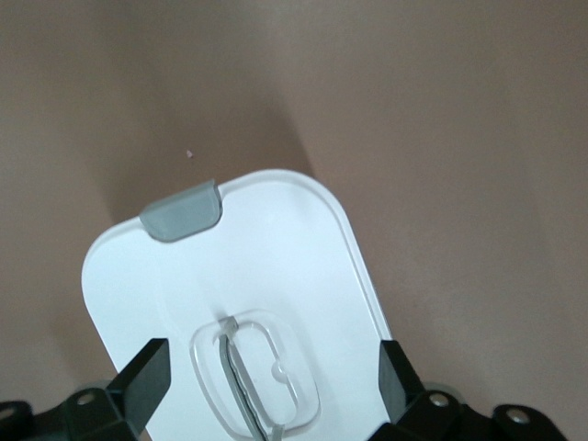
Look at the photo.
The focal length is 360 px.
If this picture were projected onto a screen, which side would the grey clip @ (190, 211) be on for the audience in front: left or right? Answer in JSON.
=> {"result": "left"}
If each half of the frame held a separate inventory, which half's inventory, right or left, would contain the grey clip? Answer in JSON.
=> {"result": "left"}
